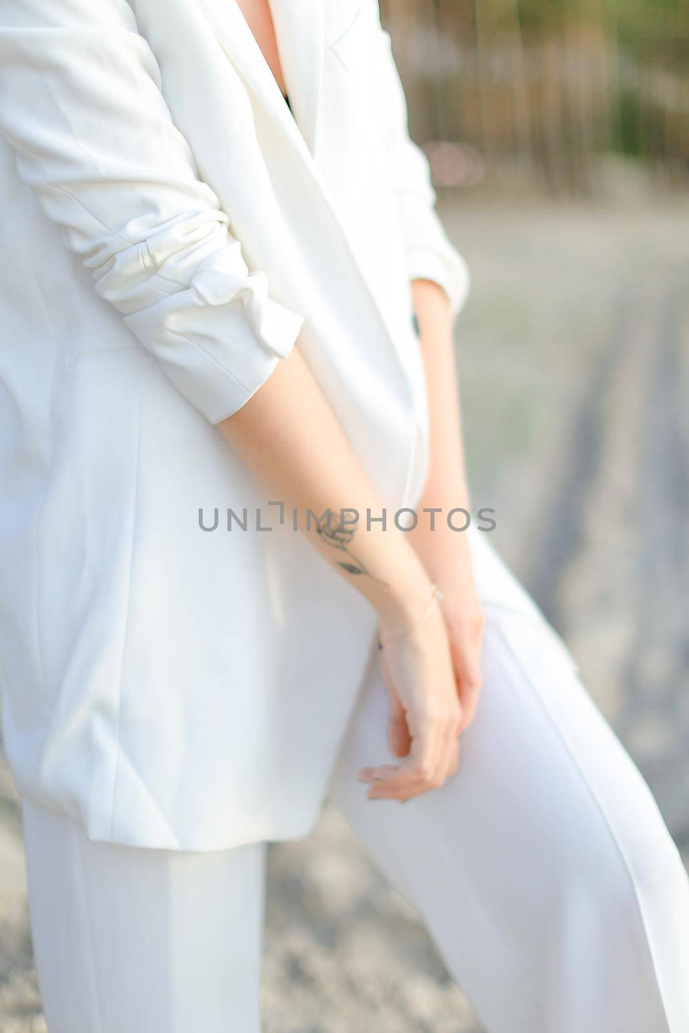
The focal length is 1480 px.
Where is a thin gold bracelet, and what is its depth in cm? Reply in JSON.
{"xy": [414, 626], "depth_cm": 97.7}
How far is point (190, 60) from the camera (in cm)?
86.9
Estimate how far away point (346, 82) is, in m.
0.951
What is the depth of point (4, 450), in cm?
94.8
